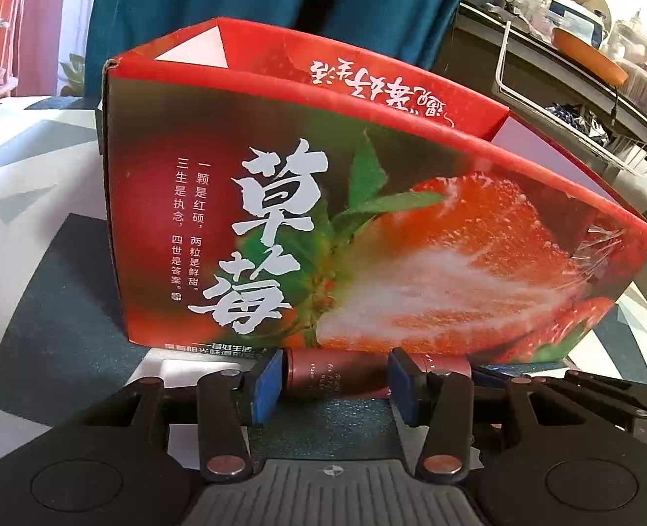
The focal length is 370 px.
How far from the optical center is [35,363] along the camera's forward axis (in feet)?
0.425

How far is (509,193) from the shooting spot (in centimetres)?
12.6

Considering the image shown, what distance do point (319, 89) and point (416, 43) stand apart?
1.463ft

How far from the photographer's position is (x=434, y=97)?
12.26 inches

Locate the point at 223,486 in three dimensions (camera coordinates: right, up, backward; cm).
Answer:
(-1.8, -3.8, -5.3)

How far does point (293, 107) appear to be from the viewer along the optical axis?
9.8 centimetres

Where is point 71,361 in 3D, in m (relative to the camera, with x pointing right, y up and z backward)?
(-0.119, -0.046, -0.139)

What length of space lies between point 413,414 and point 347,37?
0.437 meters

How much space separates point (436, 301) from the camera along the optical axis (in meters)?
0.161

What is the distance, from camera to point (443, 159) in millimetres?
115

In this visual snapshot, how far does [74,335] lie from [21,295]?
0.047m

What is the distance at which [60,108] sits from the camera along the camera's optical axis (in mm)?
333

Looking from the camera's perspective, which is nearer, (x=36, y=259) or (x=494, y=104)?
(x=36, y=259)

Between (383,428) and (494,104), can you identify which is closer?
(383,428)

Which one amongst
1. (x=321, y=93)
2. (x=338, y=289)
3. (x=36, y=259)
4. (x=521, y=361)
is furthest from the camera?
(x=521, y=361)

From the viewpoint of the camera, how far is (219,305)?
0.476 feet

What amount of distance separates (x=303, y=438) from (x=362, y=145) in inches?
4.83
